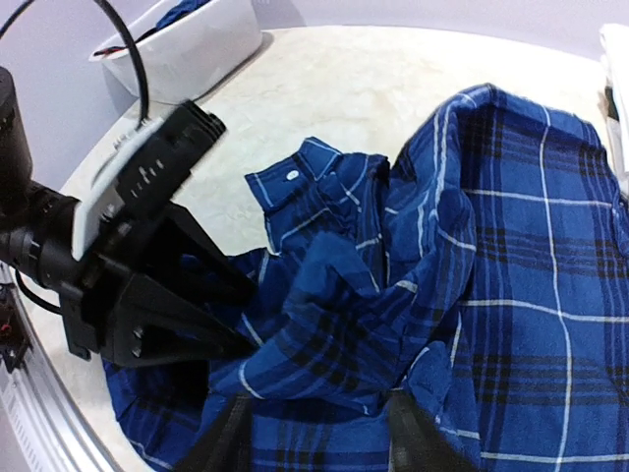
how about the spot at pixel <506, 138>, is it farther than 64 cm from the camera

No.

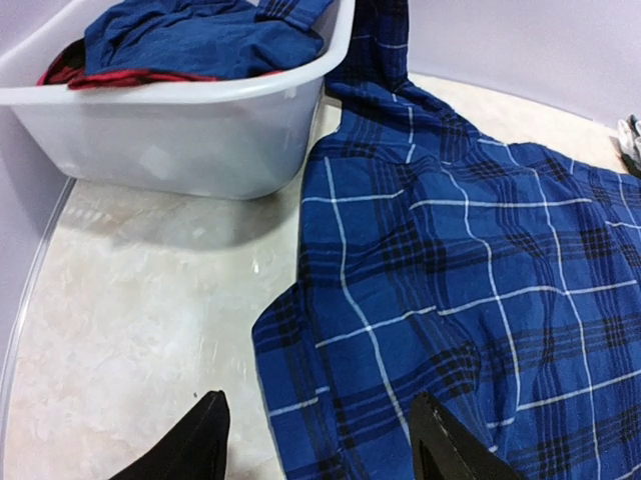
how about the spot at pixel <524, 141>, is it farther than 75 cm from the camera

No.

